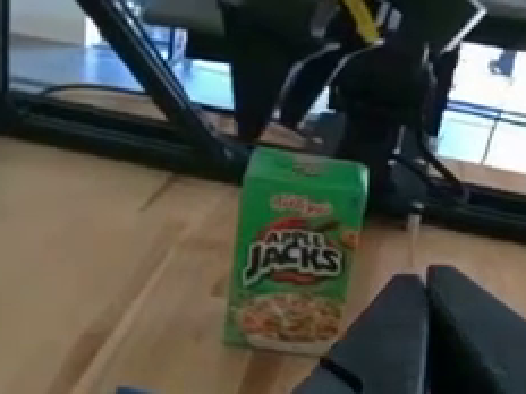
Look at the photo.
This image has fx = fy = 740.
A gripper closing on the green cereal box near 304,191 needs an opening of about 6.9 cm.
From the look of it, the green cereal box near 304,191 is 43.4 cm from the camera.
The overall length of the green cereal box near 304,191 works out to 12.7 cm.
